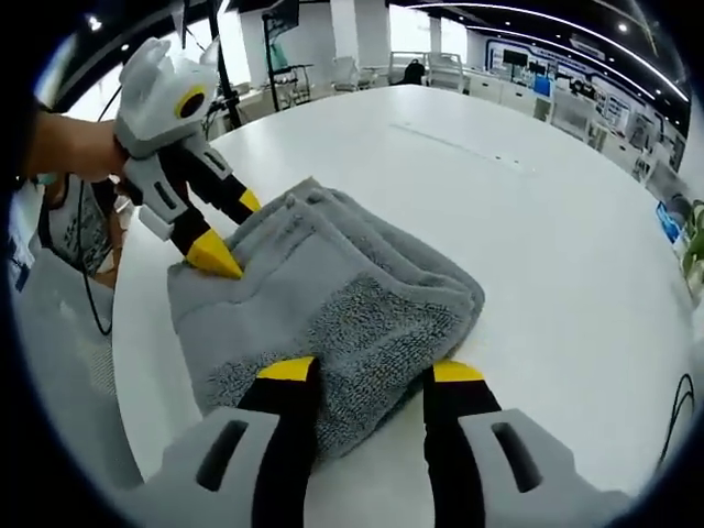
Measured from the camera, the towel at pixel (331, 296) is 12 centimetres away.
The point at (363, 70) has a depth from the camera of 282 centimetres.
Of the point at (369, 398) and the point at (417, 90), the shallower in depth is the point at (369, 398).
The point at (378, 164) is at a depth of 30 centimetres.
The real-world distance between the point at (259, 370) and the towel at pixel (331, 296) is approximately 6 centimetres.
